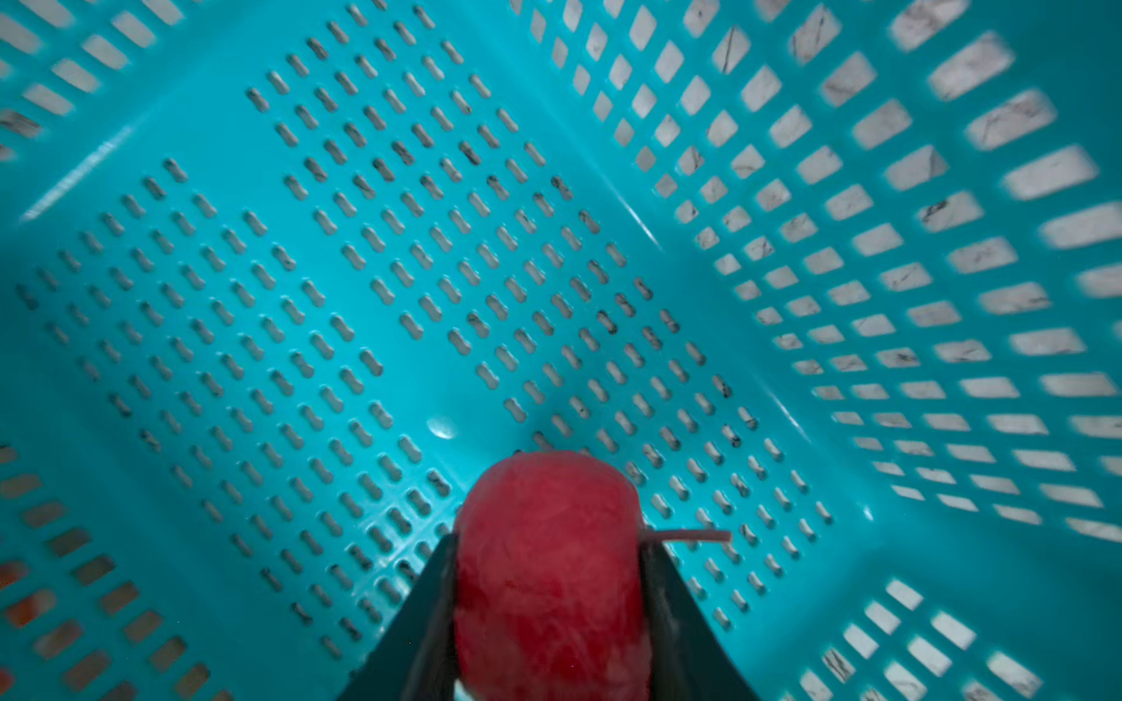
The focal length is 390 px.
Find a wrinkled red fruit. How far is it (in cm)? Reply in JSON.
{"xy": [551, 617], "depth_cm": 7.3}
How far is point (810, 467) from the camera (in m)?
0.158
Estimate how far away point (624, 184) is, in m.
0.148
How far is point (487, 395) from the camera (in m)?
0.147
